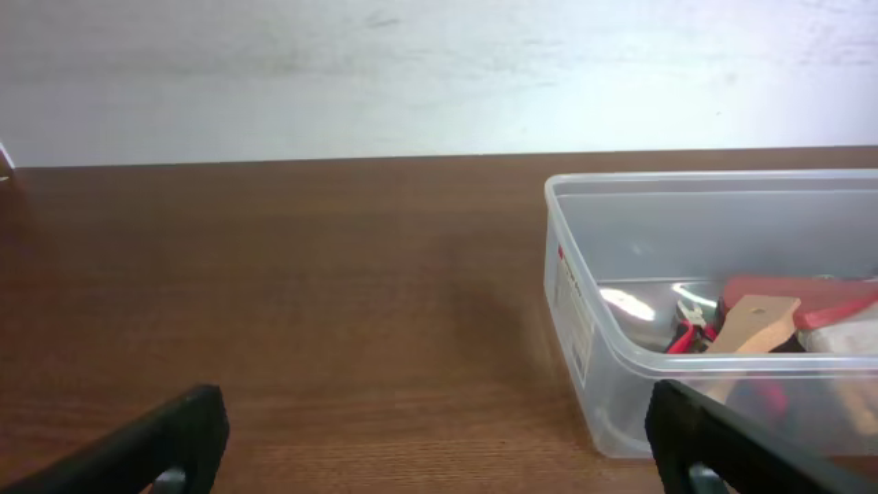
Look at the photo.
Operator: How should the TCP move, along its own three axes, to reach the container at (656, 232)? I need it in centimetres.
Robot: Right: 17.7 cm, then down: 7.6 cm, then forward: 26.0 cm
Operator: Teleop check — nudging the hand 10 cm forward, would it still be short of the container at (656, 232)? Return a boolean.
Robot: True
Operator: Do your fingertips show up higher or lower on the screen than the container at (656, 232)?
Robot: Lower
